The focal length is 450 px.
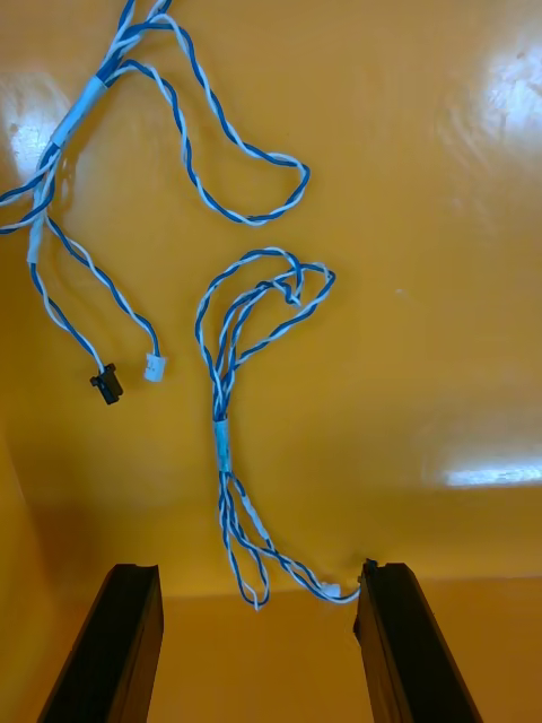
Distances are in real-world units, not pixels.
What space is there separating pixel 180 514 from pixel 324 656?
7.3cm

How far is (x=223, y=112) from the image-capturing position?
0.114m

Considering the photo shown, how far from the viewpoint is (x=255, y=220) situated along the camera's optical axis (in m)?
0.124

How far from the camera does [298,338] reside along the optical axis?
0.464 ft

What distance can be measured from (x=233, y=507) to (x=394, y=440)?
0.204 feet

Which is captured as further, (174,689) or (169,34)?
(174,689)

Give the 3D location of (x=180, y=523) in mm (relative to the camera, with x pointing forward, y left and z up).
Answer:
(169, 31, -62)

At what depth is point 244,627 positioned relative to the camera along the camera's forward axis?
0.564 ft

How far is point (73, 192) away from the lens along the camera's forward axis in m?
0.125

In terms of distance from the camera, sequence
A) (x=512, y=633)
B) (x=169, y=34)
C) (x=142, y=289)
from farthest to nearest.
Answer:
1. (x=512, y=633)
2. (x=142, y=289)
3. (x=169, y=34)

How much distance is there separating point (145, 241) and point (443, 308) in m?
0.092

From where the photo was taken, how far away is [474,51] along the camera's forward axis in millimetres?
111

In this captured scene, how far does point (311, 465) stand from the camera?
159mm

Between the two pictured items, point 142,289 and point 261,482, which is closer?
point 142,289

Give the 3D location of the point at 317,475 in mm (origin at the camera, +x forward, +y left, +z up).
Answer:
(161, -20, -41)

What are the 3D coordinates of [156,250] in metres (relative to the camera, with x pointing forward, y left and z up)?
(0.131, 0.031, 0.033)

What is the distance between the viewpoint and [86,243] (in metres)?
0.130

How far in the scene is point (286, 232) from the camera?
0.422ft

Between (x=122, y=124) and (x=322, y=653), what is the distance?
185 mm

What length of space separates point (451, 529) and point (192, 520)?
0.099 m

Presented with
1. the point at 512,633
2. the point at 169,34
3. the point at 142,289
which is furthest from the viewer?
the point at 512,633

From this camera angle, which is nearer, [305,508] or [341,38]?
[341,38]

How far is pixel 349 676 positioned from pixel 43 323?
15.7 centimetres
